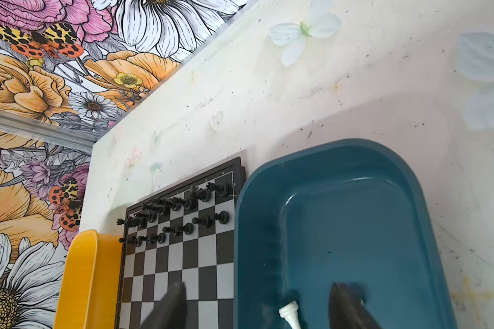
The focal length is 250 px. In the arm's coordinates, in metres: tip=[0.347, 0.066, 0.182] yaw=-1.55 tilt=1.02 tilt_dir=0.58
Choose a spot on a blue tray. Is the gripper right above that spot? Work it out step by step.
Blue tray: at (333, 220)
Where the gripper would land: (383, 269)
Error right in the image ≈ -0.040 m
Error up in the image ≈ 0.041 m
Image right, in the arm's axes = (cos(yaw), sin(yaw)) = (cos(-1.55), sin(-1.55)) = (0.021, -1.000)
Image up, in the arm's axes = (-sin(yaw), cos(yaw)) = (1.000, 0.021)
Move = error right · image right + error up · image up = -0.040 · (0.021, -1.000) + 0.041 · (1.000, 0.021) = (0.040, 0.041) m
Target = tip + move = (0.347, 0.066) + (0.040, 0.041) = (0.387, 0.107) m
Distance to move = √(0.040² + 0.041²) = 0.057 m
Lined up (within 0.02 m)? 0.057 ≥ 0.02, so no
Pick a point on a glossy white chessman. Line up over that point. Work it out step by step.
Glossy white chessman: at (288, 312)
Where the gripper would land: (383, 269)
Error right in the image ≈ -0.089 m
Error up in the image ≈ -0.039 m
Image right, in the arm's axes = (cos(yaw), sin(yaw)) = (cos(-1.55), sin(-1.55)) = (0.021, -1.000)
Image up, in the arm's axes = (-sin(yaw), cos(yaw)) = (1.000, 0.021)
Move = error right · image right + error up · image up = -0.089 · (0.021, -1.000) + (-0.039) · (1.000, 0.021) = (-0.041, 0.088) m
Target = tip + move = (0.347, 0.066) + (-0.041, 0.088) = (0.306, 0.154) m
Distance to move = √((-0.041)² + 0.088²) = 0.097 m
Already lined up (within 0.02 m)? 0.097 ≥ 0.02, so no
